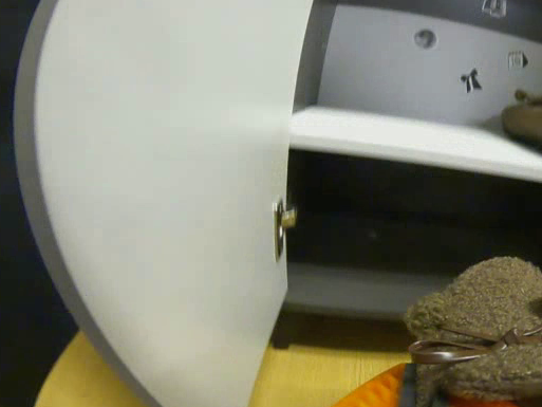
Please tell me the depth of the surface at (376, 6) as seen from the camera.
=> 18.3 inches.
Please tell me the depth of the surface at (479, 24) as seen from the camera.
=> 16.4 inches.
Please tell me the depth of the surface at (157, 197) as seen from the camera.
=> 5.5 inches.
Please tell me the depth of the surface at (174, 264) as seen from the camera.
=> 6.2 inches.
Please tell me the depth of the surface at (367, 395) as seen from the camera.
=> 3.9 inches.
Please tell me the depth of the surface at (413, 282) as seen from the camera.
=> 14.8 inches.
